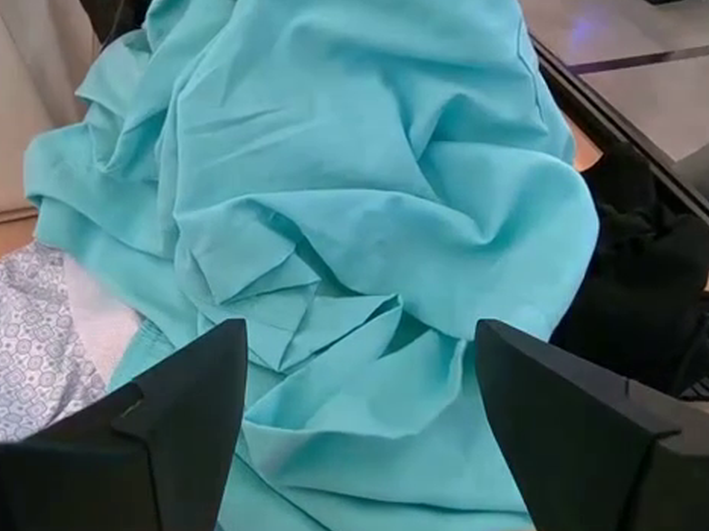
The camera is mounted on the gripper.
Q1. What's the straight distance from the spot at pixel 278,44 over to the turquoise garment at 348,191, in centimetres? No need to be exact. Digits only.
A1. 7

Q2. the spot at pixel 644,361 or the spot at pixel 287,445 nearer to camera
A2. spot at pixel 287,445

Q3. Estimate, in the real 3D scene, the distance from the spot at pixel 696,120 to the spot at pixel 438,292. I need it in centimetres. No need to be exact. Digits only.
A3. 224

